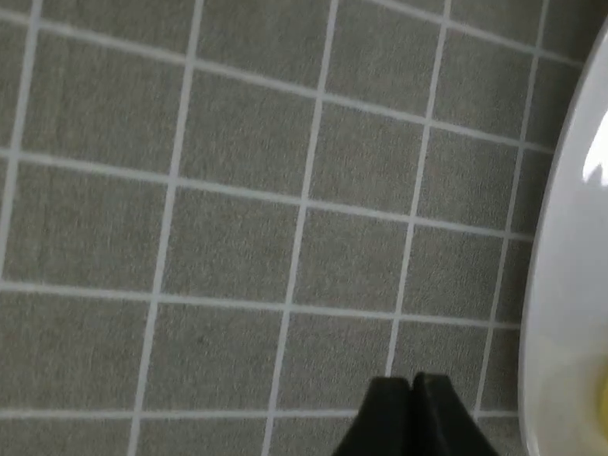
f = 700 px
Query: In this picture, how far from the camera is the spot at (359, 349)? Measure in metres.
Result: Around 0.276 metres.
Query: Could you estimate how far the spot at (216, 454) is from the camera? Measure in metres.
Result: Estimated at 0.257 metres.
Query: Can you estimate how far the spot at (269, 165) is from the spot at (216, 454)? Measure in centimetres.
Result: Close to 10.6 centimetres.
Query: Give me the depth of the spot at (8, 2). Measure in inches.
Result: The spot at (8, 2) sits about 8.8 inches away.
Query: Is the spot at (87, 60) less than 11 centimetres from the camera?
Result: no
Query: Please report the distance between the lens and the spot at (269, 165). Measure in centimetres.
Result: Approximately 25.7 centimetres.
